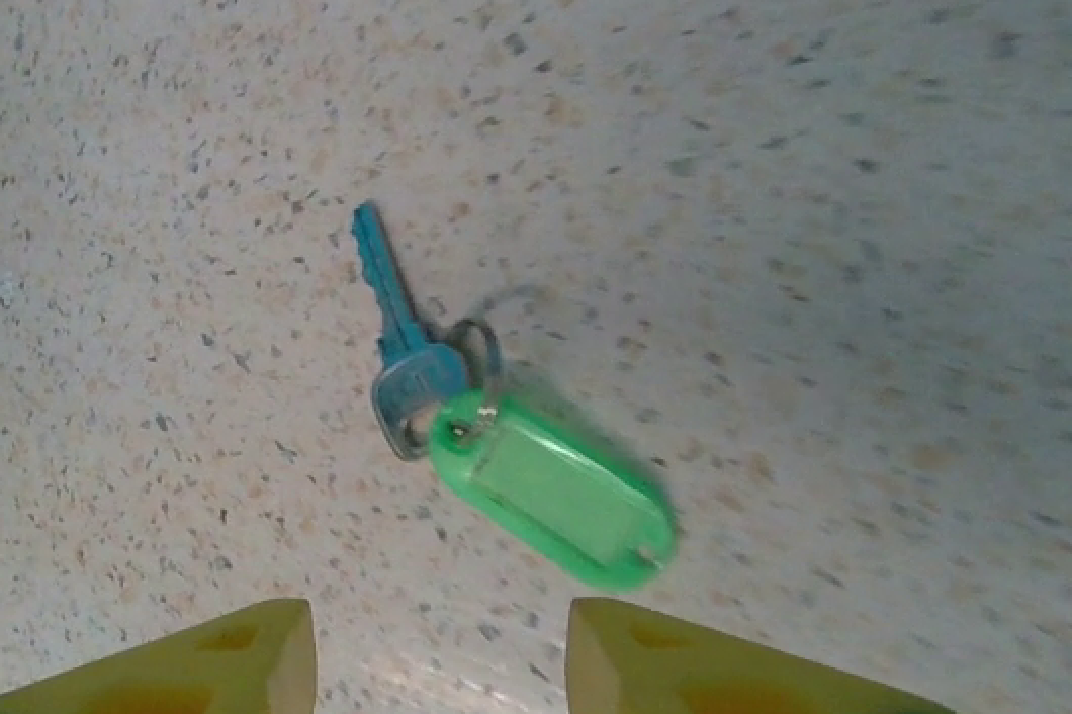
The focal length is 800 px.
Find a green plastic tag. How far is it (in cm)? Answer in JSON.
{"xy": [567, 496], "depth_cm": 14.3}
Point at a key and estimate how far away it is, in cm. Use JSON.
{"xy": [427, 371], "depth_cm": 15.6}
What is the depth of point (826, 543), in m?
0.12
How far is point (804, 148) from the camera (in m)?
0.12
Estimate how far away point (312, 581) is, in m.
0.18
